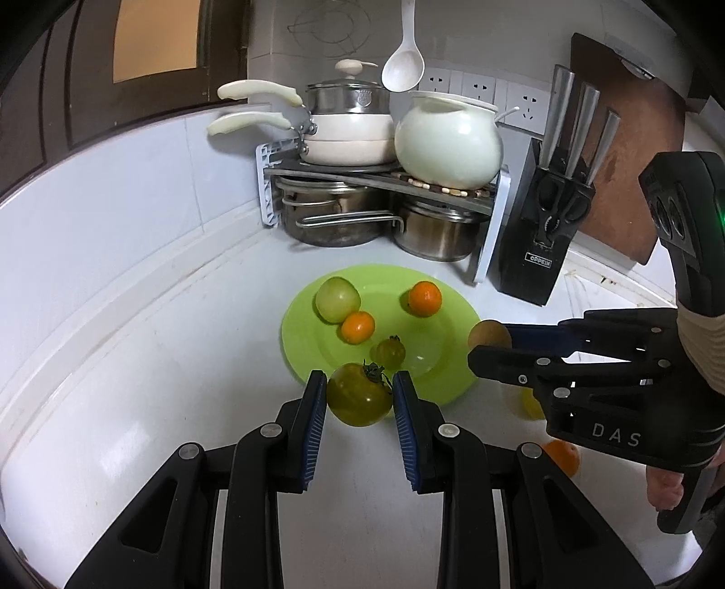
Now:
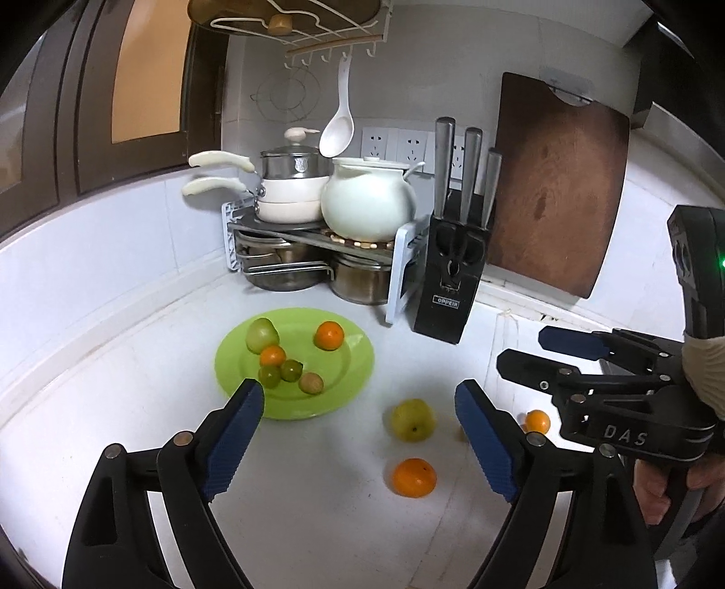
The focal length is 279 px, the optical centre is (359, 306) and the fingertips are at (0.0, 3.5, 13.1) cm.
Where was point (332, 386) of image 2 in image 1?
[443, 361]
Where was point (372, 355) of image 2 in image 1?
[477, 321]
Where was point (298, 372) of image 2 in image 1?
[395, 344]
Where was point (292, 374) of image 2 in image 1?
[385, 348]
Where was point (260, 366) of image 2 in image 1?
[341, 340]
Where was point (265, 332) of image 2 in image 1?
[344, 295]
